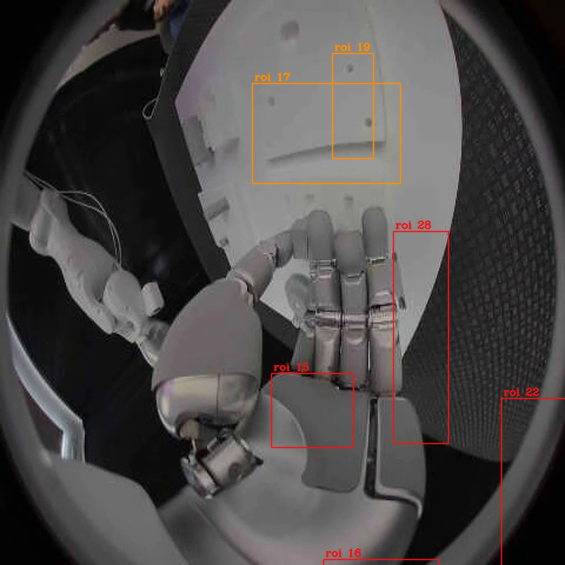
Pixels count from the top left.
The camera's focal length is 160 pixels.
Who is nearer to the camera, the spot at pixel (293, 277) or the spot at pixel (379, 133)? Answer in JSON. {"result": "spot at pixel (379, 133)"}
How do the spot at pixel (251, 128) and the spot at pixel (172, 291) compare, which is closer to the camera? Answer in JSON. {"result": "spot at pixel (251, 128)"}
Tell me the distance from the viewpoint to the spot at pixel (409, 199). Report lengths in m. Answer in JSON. {"result_m": 0.085}
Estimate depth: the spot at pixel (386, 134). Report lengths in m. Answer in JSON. {"result_m": 0.074}
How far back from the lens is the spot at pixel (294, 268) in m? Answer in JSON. {"result_m": 0.213}
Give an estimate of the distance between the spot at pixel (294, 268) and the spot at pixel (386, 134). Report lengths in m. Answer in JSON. {"result_m": 0.161}
